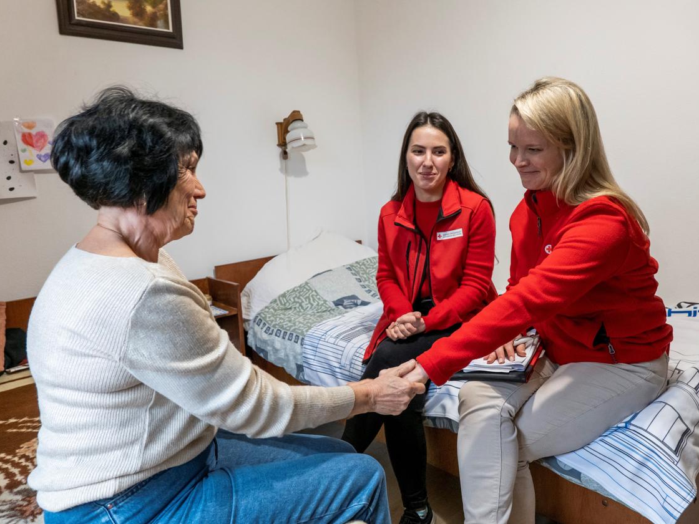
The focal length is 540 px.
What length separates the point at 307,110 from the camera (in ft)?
11.1

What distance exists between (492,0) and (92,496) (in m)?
2.88

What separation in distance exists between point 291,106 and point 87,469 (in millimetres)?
2692

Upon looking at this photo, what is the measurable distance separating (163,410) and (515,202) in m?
2.38

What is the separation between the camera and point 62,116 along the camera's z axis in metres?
2.52

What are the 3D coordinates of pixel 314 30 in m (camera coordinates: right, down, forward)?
(-0.22, -1.45, 3.39)

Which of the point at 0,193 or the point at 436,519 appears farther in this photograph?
the point at 0,193

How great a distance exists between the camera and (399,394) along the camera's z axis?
1358 millimetres

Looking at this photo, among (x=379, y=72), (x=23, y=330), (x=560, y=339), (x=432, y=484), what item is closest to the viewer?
(x=560, y=339)

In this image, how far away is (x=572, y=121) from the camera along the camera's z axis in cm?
140

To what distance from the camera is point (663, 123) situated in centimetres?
239

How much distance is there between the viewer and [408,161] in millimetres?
2092

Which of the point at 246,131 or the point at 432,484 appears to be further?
the point at 246,131

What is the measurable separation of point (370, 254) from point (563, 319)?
1.84 m

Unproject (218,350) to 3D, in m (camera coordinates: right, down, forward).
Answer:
(-0.25, 0.17, 1.02)

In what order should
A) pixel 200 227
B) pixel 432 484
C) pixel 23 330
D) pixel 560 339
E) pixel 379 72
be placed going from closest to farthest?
pixel 560 339
pixel 432 484
pixel 23 330
pixel 200 227
pixel 379 72

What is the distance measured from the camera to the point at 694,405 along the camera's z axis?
1521mm

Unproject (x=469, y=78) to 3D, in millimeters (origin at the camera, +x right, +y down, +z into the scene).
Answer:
(666, -1020, 3028)

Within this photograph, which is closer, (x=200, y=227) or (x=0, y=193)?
(x=0, y=193)

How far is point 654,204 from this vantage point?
8.14 feet

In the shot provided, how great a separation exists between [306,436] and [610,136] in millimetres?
2080

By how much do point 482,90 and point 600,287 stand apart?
185 centimetres

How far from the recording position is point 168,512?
3.30 ft
